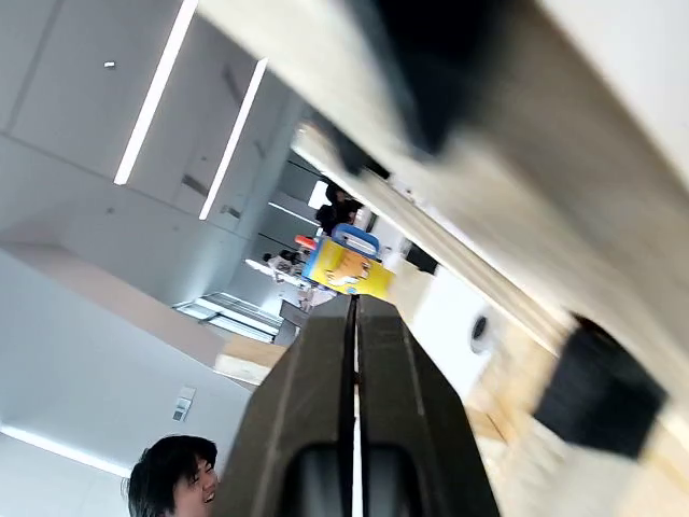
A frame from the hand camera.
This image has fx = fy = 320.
From where this photo was taken, how far away is pixel (253, 466)? A rough figure will do. Answer: around 51 mm
how far away is pixel (218, 498) from the camera in this shot
A rough figure will do. Answer: around 49 mm
Does pixel (470, 80) or pixel (642, 297) sit farther from the camera? Answer: pixel (642, 297)
Checking: how far is pixel (563, 238) from my camera right now? A rough figure will do. Answer: around 74 mm
Find the real distance, not the image one, between pixel (671, 493) and pixel (642, 297). A rough figure will do. Answer: around 130 mm
